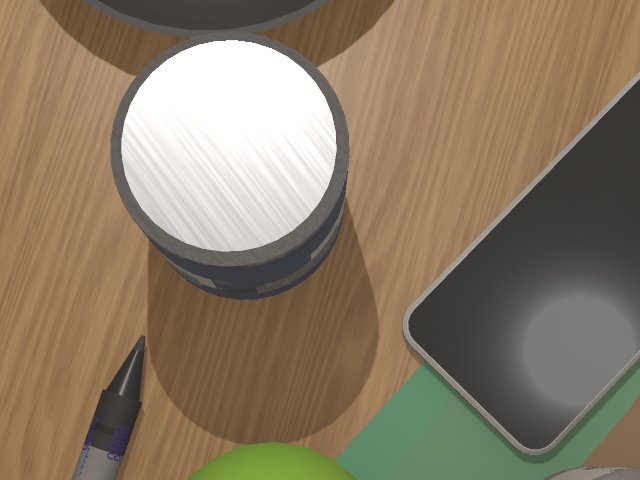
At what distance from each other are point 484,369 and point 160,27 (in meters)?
0.17

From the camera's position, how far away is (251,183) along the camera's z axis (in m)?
0.46

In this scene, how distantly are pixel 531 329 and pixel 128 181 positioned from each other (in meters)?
0.17

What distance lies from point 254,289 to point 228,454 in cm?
5.8

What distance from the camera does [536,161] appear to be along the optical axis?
572 mm

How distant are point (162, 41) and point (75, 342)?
0.12 meters

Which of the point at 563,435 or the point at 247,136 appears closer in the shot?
the point at 247,136

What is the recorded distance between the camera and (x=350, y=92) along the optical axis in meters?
0.58

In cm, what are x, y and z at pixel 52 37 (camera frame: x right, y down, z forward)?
(-10.3, -7.8, 57.9)

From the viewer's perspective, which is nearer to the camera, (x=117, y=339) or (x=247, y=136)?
(x=247, y=136)

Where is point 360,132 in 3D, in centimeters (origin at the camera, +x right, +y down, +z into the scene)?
(1.5, -4.1, 57.3)

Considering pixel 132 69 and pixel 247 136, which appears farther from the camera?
pixel 132 69

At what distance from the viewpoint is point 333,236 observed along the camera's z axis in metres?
0.53

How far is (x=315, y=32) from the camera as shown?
57.9cm

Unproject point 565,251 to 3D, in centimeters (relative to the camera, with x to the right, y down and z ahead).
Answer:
(9.1, 0.4, 55.7)

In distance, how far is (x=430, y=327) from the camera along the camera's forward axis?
1.814 ft

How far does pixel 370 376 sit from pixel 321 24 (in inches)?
5.37

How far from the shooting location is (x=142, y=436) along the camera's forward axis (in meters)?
0.56

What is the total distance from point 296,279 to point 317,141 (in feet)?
0.31

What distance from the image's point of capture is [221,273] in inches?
18.85

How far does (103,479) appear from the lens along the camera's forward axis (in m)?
0.54
